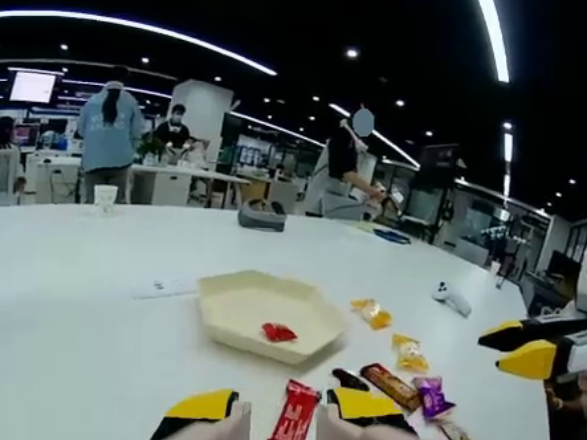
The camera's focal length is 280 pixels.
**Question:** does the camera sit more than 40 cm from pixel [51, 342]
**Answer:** no

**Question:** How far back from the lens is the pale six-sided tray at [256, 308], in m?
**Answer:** The pale six-sided tray at [256, 308] has a depth from the camera of 0.394 m.

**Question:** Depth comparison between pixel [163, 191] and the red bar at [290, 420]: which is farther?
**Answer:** In this photo, of pixel [163, 191] and the red bar at [290, 420], the more distant one is pixel [163, 191].

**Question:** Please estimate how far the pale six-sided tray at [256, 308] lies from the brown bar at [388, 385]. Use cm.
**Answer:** Taking depth into account, the pale six-sided tray at [256, 308] and the brown bar at [388, 385] are 21.7 cm apart.

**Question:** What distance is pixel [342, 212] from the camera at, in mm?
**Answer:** Pixel [342, 212] sits 1786 mm from the camera.

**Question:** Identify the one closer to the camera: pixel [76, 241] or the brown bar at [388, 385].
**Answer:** For pixel [76, 241] versus the brown bar at [388, 385], closer to the camera is the brown bar at [388, 385].

